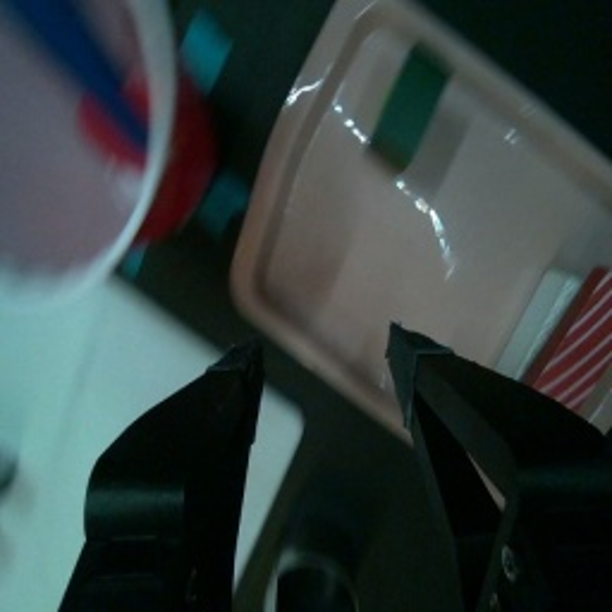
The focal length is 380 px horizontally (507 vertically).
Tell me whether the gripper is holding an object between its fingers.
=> No, there is nothing held between the gripper's fingers.
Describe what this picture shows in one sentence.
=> A dim view from above shows a black two-fingered gripper over a dark surface with a pale pinkish tray holding a few items, a white board-like object, and a white-rimmed container with something blue in it.
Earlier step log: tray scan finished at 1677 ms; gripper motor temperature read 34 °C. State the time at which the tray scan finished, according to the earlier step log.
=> The tray scan finished at 1677 ms.
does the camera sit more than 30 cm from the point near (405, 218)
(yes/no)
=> No
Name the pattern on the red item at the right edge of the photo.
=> Diagonal white stripes
